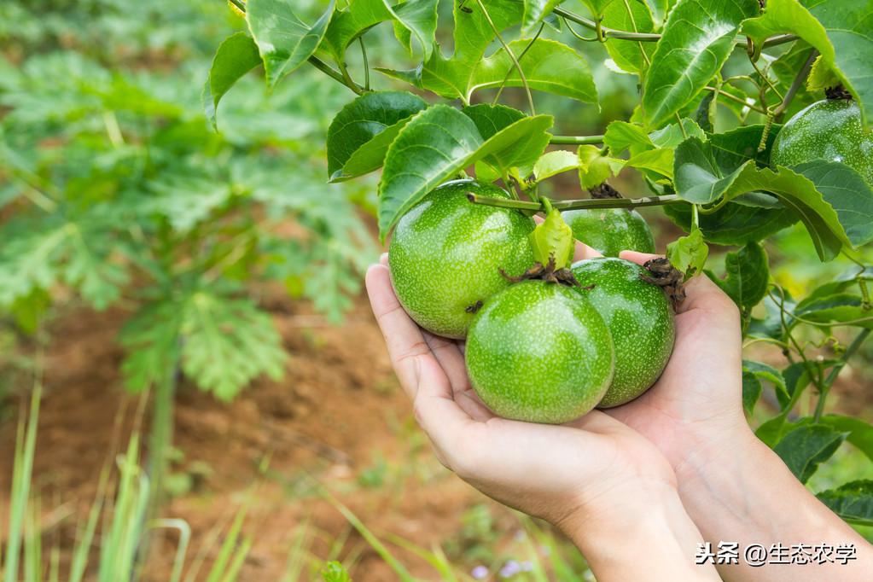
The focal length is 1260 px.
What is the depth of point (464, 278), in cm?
54.5
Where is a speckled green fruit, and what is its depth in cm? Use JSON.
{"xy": [456, 255], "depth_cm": 54.2}
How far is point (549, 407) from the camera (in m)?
0.533
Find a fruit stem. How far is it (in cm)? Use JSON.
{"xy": [577, 202], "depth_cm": 53.7}
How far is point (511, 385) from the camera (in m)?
0.532
